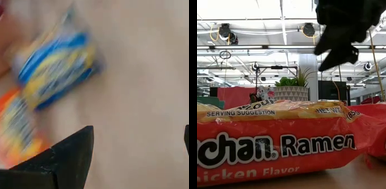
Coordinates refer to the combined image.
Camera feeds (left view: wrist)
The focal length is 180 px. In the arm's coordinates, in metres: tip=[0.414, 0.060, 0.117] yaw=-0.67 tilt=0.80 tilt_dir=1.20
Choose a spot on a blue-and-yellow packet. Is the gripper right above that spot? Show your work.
Blue-and-yellow packet: at (56, 70)
Going straight down, the gripper lands at: (159, 153)
Error right in the picture ≈ -0.130 m
Error up in the picture ≈ 0.113 m
Picture right, in the arm's axes = (cos(yaw), sin(yaw)) = (cos(-0.67), sin(-0.67)) = (0.784, -0.621)
Picture up, in the arm's axes = (-sin(yaw), cos(yaw)) = (0.621, 0.784)
Move = error right * picture right + error up * picture up = -0.130 * (0.784, -0.621) + 0.113 * (0.621, 0.784) = (-0.032, 0.169) m
Goal = tip + move = (0.414, 0.060) + (-0.032, 0.169) = (0.382, 0.229) m
Length of the move = sqrt((-0.032)^2 + 0.169^2) = 0.172 m
Lined up (within 0.02 m)? 0.172 >= 0.02, so no
